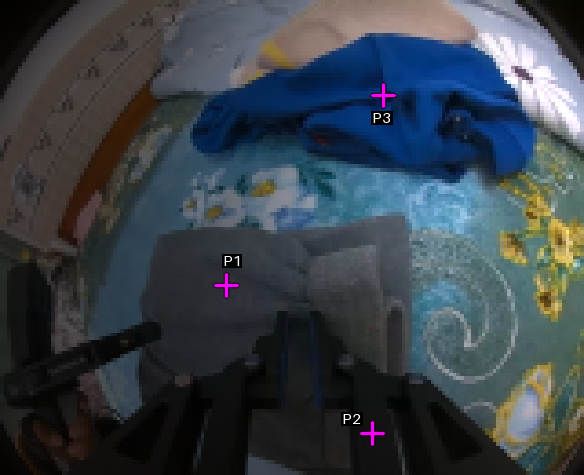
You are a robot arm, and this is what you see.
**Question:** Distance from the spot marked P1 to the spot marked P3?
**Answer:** 21.1 centimetres

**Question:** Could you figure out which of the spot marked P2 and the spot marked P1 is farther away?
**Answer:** the spot marked P1

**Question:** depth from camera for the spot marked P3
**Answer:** 15.6 centimetres

